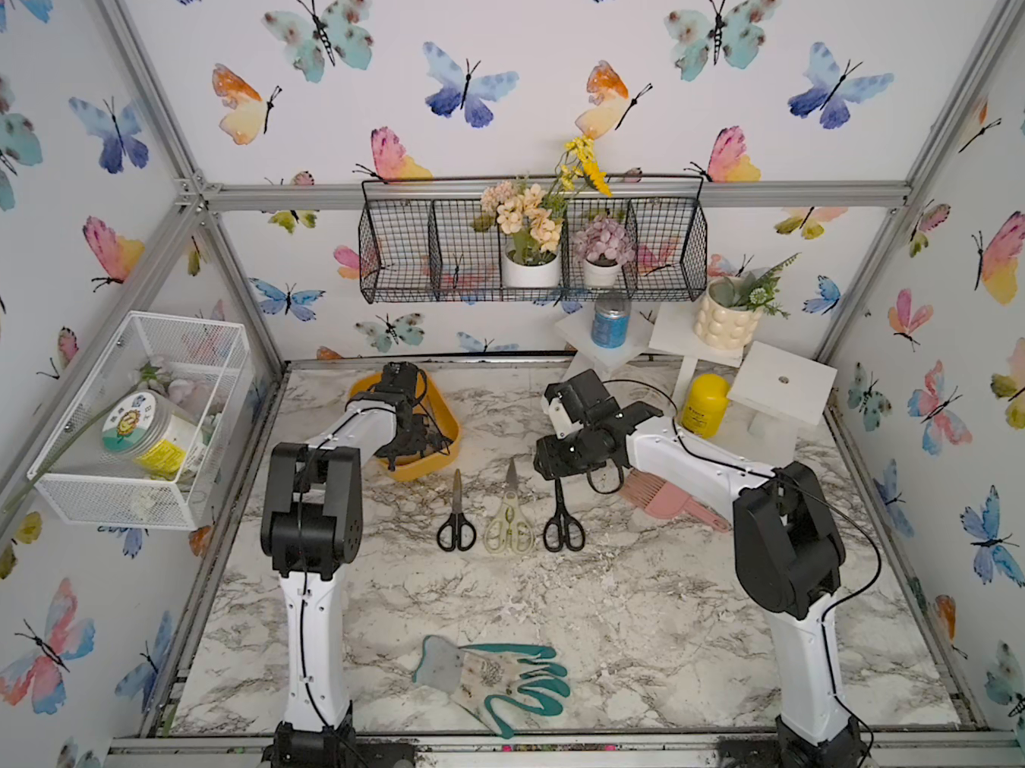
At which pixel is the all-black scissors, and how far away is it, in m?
(560, 531), 0.983 m
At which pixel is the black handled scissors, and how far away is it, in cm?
(458, 530), 98.3 cm
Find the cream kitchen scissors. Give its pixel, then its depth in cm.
(510, 527), 98.3 cm
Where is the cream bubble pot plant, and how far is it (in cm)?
(726, 320), 89.1 cm
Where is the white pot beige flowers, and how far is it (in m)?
(532, 218), 0.821 m
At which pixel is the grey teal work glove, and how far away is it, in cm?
(478, 675), 82.1 cm
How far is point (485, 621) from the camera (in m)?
0.887
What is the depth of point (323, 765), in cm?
65.1
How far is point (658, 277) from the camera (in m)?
1.131
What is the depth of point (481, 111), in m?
0.885
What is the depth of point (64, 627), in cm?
71.5
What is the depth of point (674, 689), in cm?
82.5
